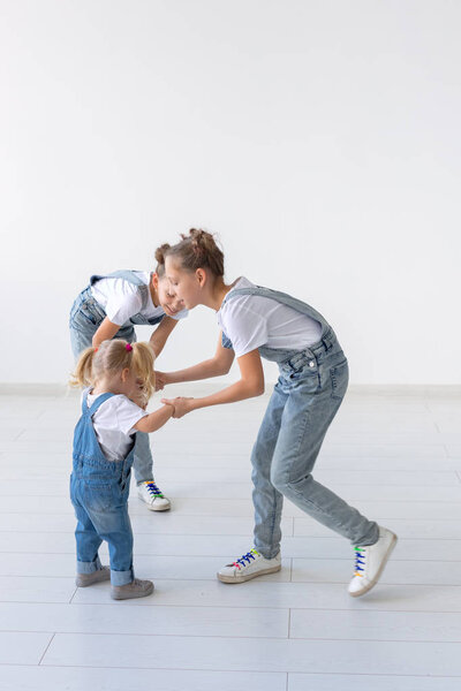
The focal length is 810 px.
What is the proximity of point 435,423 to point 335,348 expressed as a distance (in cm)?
186

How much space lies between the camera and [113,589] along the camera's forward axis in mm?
2146

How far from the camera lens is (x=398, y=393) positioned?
432 cm

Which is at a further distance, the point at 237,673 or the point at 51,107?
the point at 51,107

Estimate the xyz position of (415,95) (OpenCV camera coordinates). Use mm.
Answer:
(934, -1265, 4086)

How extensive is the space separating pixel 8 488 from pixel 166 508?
630mm

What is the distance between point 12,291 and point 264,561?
260 cm

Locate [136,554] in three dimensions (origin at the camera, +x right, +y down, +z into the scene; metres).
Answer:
(-0.28, 0.62, 2.41)

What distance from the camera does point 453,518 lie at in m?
2.66

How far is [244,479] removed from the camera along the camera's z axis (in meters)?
3.05

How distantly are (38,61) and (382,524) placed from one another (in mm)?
2935

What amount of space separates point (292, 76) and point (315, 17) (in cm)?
30

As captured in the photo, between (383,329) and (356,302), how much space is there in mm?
206

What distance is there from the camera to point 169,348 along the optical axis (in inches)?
172

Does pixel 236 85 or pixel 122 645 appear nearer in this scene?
pixel 122 645

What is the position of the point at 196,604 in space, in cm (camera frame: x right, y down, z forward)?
(-9, 68, 212)

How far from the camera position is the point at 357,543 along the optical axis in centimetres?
214

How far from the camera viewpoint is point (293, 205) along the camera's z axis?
419cm

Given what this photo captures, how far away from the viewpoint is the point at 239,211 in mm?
4203

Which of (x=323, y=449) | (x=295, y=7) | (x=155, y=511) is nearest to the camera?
(x=155, y=511)

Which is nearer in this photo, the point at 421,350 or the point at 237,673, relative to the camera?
the point at 237,673

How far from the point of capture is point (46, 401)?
14.0 ft

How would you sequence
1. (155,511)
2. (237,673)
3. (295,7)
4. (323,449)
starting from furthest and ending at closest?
(295,7) > (323,449) > (155,511) > (237,673)
